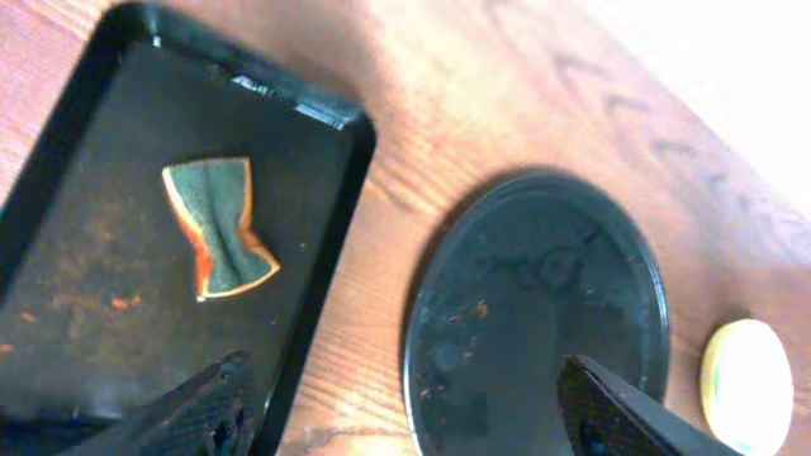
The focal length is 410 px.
* **offset from gripper axis to the rectangular tray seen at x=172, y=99:** Left by 6.6 inches, then up by 1.1 inches
* **the rectangular tray along-axis offset from the fingertips:** 9.1 inches
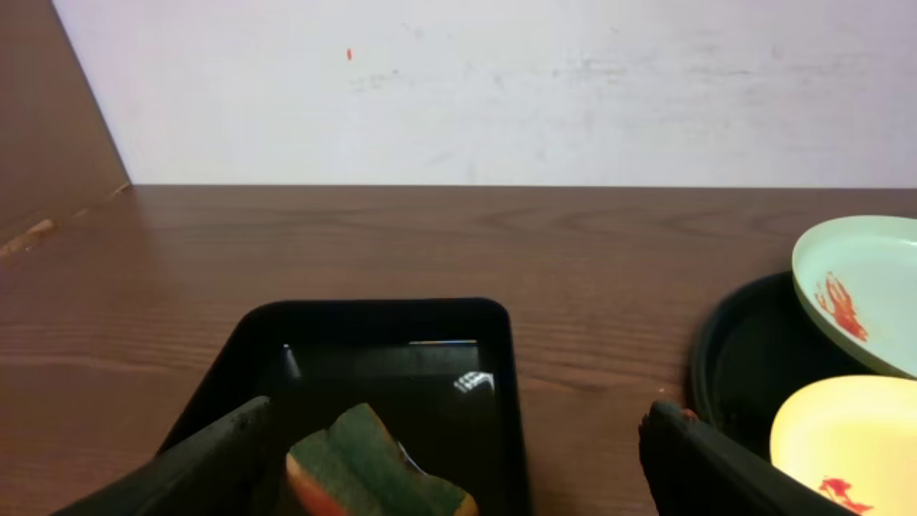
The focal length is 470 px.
* **offset from gripper axis to the yellow plate seen at x=846, y=423:** Right by 8.8 inches, then down by 5.2 inches
* **the yellow plate seen at x=846, y=423 along-axis offset from the fingertips:** 5.1 inches
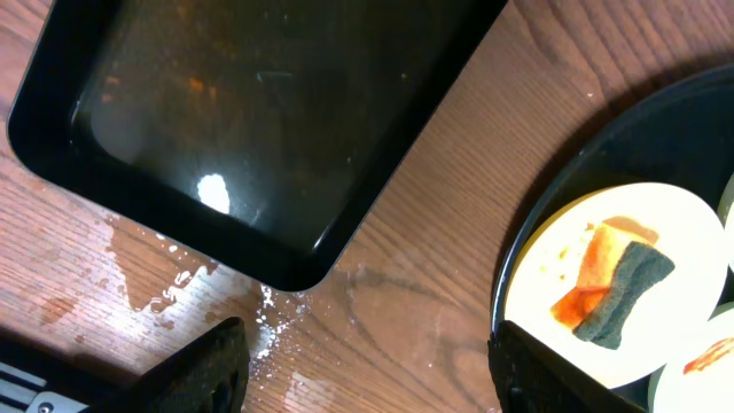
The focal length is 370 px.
* **offset from gripper axis to the rectangular tray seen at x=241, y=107:** Left by 3.2 inches, then up by 1.0 inches
* **the yellow plate seen at x=677, y=304 along-axis offset from the fingertips:** 6.8 inches
